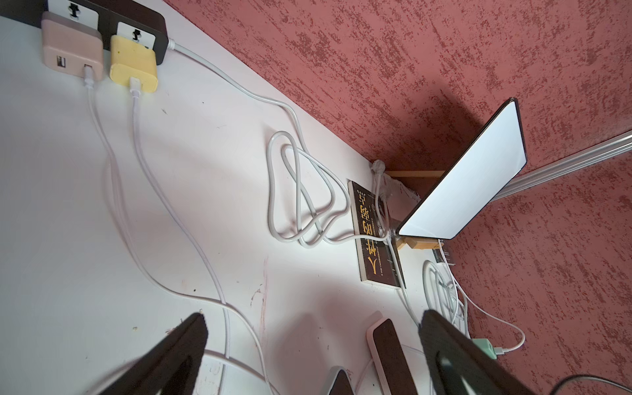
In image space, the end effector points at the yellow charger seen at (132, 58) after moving up.
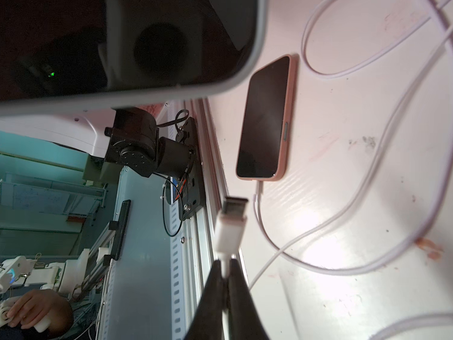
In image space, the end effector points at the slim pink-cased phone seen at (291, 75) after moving up.
